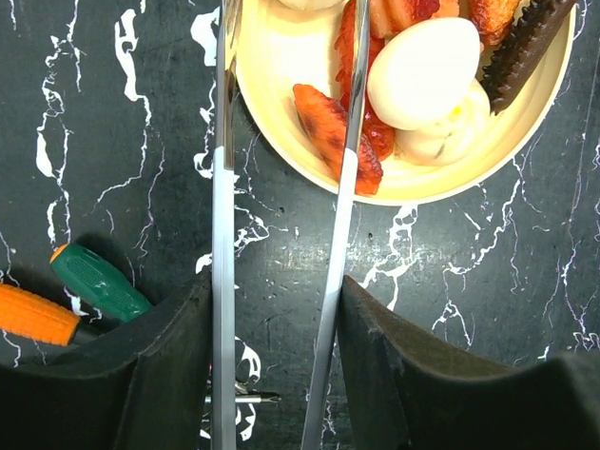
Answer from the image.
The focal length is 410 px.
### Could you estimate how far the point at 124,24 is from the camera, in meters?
Roughly 0.241 m.

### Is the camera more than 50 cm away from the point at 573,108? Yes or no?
No.

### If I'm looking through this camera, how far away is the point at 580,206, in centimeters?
Roughly 30.0 cm.

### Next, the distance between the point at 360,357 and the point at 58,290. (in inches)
Roughly 9.7 in.

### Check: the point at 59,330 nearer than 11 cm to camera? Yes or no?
No.

